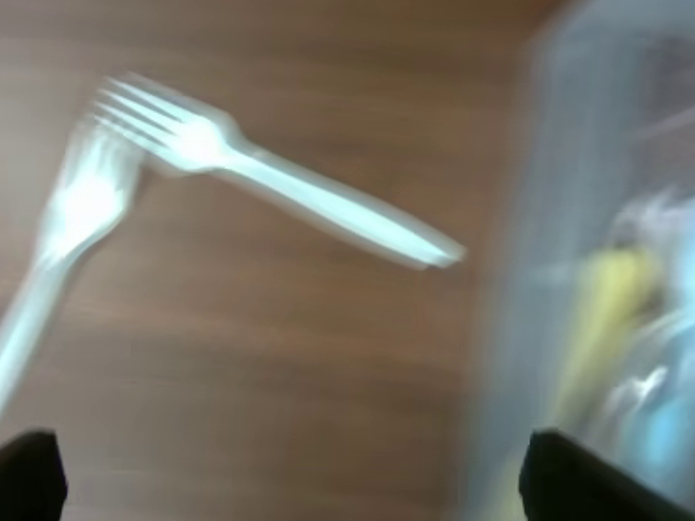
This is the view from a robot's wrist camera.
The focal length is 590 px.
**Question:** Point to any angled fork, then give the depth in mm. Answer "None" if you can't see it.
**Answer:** x=282, y=186, 287 mm

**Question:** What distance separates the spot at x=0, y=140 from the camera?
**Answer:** 276 mm

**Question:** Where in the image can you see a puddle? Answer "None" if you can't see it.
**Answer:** None

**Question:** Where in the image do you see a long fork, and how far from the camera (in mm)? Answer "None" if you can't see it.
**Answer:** x=44, y=293, 277 mm

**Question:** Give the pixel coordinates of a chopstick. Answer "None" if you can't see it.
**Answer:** None

